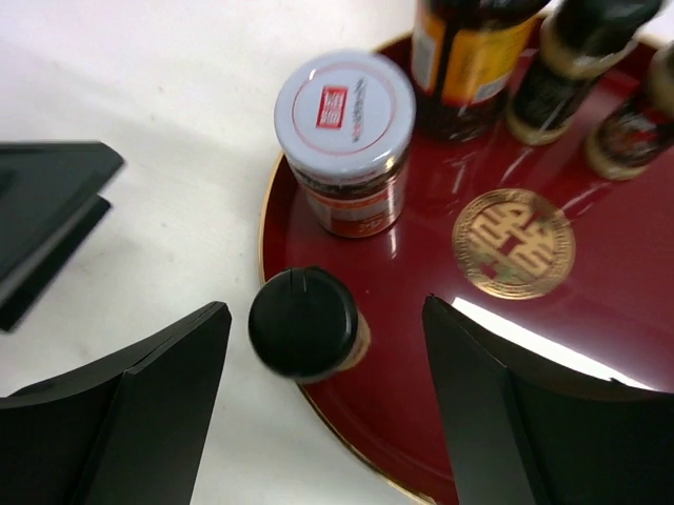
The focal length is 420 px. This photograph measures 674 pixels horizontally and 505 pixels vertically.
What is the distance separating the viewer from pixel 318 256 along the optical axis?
26.1 centimetres

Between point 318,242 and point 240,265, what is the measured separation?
0.175 ft

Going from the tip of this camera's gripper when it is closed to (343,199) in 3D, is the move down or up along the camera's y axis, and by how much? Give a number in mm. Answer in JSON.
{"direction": "up", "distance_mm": 46}

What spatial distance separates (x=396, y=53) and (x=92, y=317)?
0.266 m

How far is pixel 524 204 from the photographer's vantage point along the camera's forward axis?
10.08 inches

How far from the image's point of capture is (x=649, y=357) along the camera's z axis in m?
0.228

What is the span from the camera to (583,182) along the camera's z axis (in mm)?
256

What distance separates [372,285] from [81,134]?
0.810ft

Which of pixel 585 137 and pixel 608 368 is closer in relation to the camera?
pixel 608 368

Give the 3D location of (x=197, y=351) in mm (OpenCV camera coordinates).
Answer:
(-40, 27, 117)

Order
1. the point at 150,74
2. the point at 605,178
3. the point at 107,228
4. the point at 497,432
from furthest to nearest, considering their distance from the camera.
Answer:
the point at 150,74 → the point at 107,228 → the point at 605,178 → the point at 497,432

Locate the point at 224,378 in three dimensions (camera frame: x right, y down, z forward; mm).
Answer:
(-70, 75, 252)

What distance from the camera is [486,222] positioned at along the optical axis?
25.6 centimetres

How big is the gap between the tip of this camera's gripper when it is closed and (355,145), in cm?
7.0

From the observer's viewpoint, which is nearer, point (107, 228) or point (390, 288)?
point (390, 288)

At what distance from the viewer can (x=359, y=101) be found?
0.581 ft

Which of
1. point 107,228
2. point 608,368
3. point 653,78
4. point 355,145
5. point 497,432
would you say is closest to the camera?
point 497,432

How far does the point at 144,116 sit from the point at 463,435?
307 millimetres

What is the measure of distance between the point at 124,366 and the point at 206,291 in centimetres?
18.5

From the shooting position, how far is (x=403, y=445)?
0.227 m

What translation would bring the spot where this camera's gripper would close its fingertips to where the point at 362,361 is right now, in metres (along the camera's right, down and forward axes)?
(0.019, 0.042, 0.093)

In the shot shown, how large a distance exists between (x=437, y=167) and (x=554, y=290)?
0.103 metres

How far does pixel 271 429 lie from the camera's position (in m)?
0.243

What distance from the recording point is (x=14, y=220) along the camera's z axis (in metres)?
0.137

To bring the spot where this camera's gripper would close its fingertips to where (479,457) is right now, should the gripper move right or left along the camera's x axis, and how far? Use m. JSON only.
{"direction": "right", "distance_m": 0.036}

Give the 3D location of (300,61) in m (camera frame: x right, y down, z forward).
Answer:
(-0.028, -0.144, 0.304)

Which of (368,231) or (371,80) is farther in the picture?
(368,231)
